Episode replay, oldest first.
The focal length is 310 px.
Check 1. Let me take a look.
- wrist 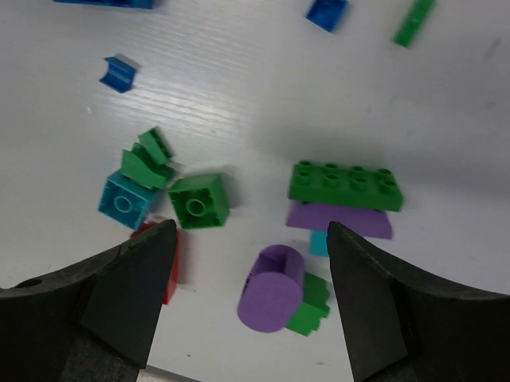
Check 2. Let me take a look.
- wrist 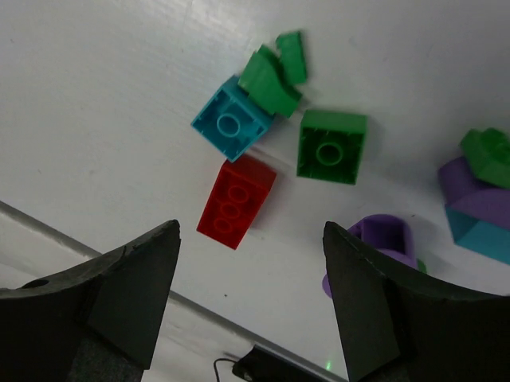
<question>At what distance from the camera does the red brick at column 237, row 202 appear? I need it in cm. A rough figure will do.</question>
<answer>20</answer>
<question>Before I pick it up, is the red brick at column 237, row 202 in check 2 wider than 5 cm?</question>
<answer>no</answer>
